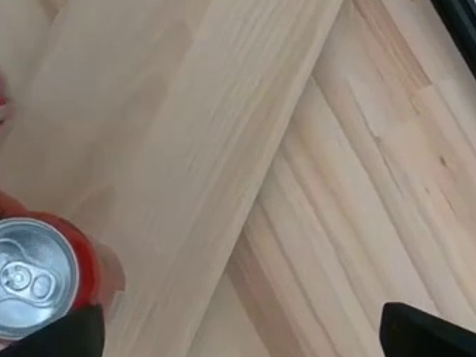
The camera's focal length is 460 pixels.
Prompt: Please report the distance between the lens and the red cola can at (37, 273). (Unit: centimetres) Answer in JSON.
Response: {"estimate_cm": 20}

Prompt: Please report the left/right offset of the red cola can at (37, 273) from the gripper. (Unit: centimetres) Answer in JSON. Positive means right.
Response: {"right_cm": -9}

